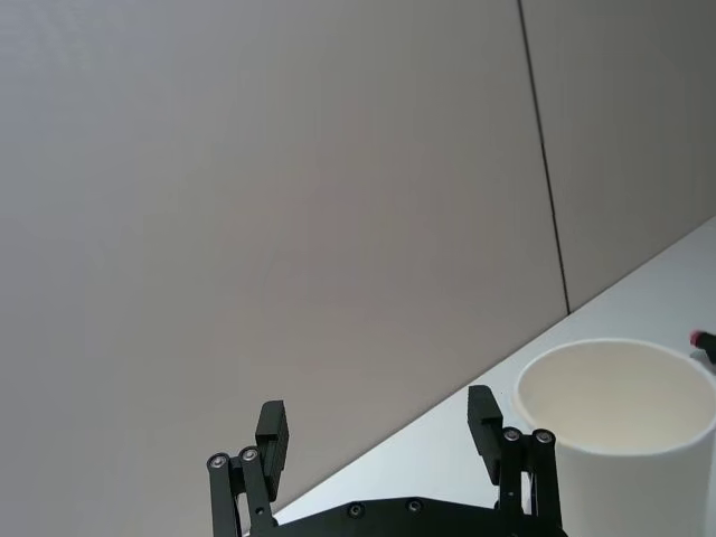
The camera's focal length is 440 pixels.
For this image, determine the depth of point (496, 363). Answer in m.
Relative to the camera, point (496, 363) sits at a depth of 0.508 metres.
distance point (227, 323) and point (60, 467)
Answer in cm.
The distance separating point (227, 323) and point (60, 467) is roughly 14.5 centimetres.
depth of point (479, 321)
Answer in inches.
From where the picture was taken, point (479, 321) is about 19.1 inches away.
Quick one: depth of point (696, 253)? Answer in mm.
In camera coordinates, point (696, 253) has a depth of 632 millimetres.
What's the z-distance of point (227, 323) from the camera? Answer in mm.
Along the camera's viewing axis, point (227, 323) is 343 millimetres out.
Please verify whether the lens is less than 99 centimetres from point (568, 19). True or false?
true
